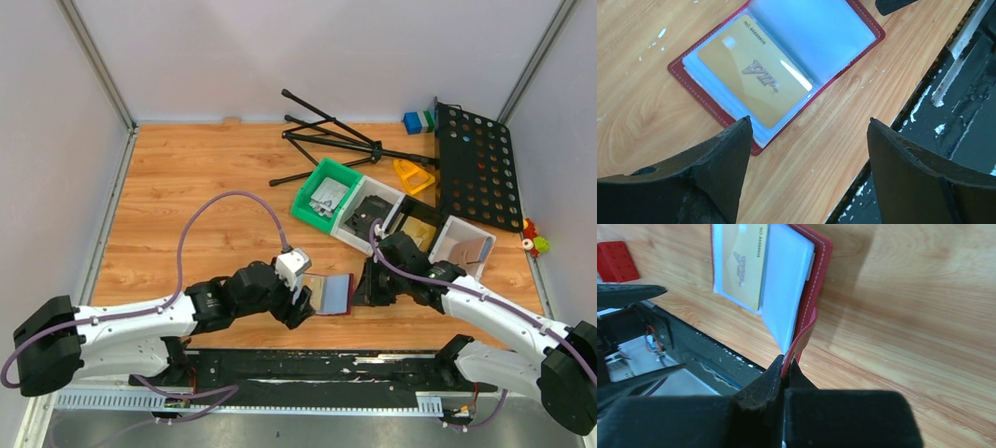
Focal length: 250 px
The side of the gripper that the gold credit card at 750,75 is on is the left.
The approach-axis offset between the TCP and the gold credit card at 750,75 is 6.3 centimeters.
